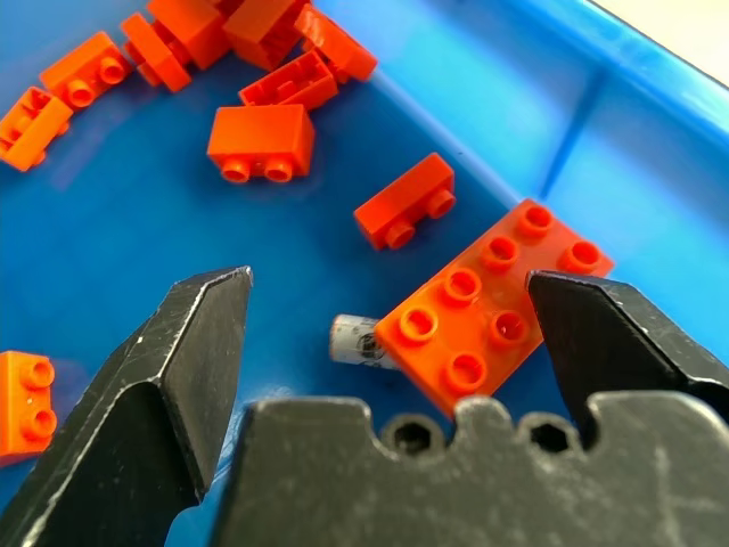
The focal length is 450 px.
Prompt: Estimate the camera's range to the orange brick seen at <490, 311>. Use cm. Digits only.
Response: 11.2

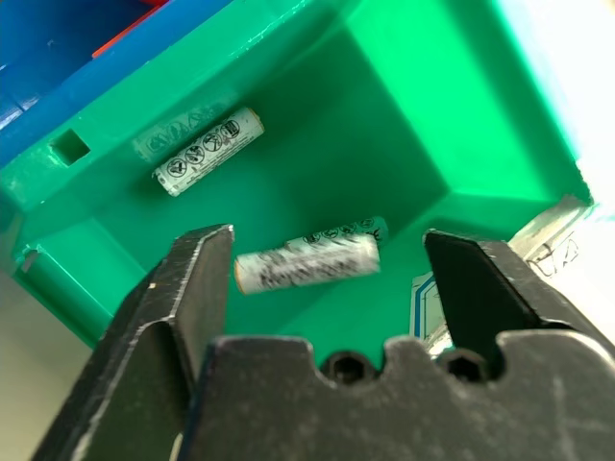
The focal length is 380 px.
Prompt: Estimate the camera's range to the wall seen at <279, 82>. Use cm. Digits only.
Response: 19.7

